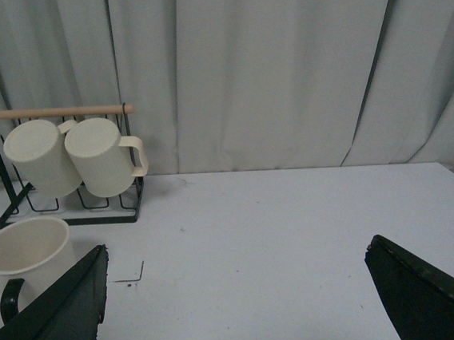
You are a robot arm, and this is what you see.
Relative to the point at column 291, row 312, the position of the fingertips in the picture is higher.
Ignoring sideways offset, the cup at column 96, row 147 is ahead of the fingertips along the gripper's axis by 31.0cm.
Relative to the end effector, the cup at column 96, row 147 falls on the left.
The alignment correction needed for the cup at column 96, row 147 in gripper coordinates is 14.6cm to the left and 11.0cm down.
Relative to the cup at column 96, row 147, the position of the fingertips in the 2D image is lower.
